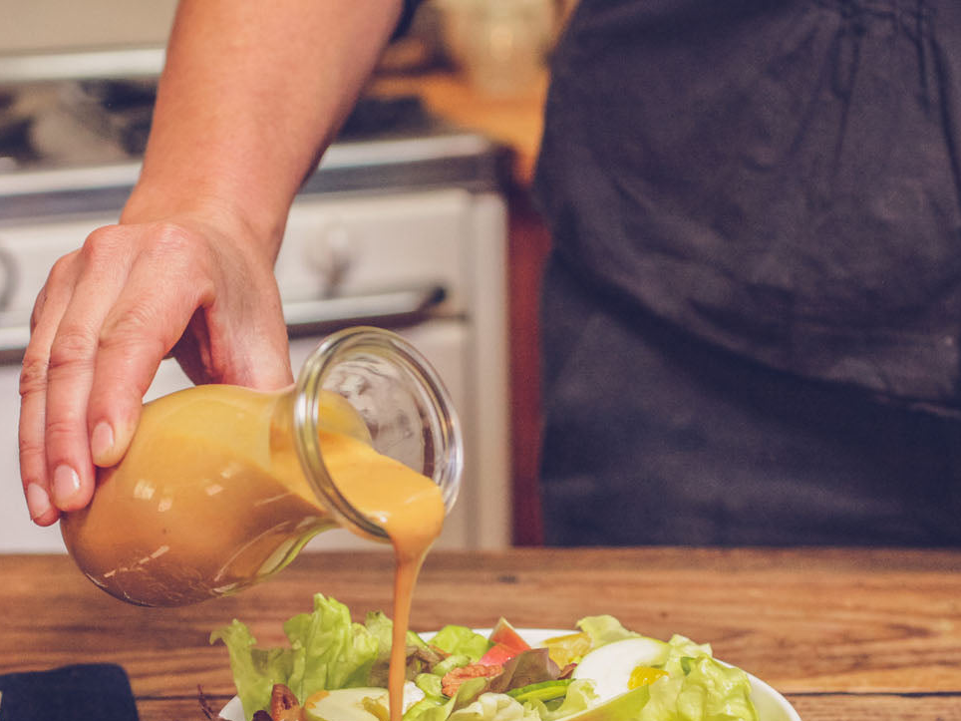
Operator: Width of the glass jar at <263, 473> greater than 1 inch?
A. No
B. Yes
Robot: B. Yes
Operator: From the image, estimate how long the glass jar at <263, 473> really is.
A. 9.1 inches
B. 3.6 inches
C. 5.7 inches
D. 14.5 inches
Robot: C. 5.7 inches
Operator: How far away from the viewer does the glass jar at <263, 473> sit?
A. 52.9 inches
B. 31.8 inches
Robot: B. 31.8 inches
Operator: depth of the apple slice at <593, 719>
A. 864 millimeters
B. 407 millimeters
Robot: A. 864 millimeters
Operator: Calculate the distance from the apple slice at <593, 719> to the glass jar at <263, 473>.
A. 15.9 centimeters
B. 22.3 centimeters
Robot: A. 15.9 centimeters
